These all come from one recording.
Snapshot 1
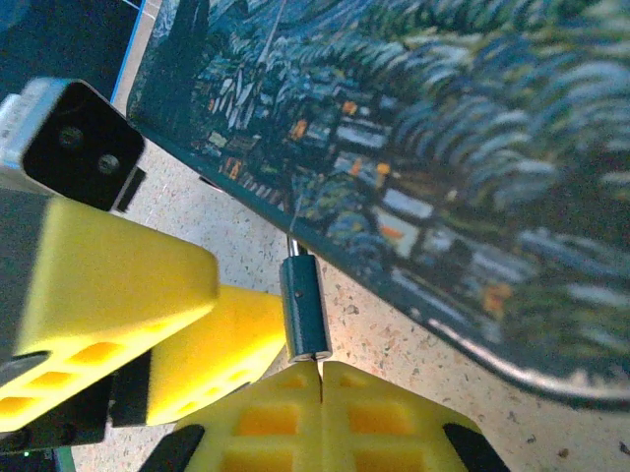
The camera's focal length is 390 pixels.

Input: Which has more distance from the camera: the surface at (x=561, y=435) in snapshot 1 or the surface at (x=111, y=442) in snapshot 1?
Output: surface at (x=111, y=442) in snapshot 1
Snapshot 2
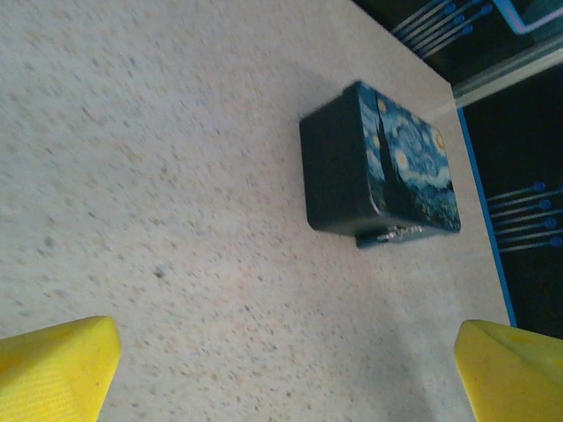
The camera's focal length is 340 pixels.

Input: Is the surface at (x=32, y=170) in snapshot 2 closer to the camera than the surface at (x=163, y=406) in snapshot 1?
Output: nope
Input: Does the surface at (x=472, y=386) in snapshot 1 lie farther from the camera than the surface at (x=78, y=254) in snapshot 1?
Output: yep
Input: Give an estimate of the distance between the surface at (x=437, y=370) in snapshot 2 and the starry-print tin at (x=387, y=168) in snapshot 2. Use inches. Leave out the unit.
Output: 10.8
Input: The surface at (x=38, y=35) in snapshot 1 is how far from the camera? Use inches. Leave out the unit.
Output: 21.6
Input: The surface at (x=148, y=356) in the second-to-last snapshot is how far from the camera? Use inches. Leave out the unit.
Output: 5.6
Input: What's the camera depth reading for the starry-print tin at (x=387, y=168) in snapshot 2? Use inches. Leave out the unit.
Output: 11.9
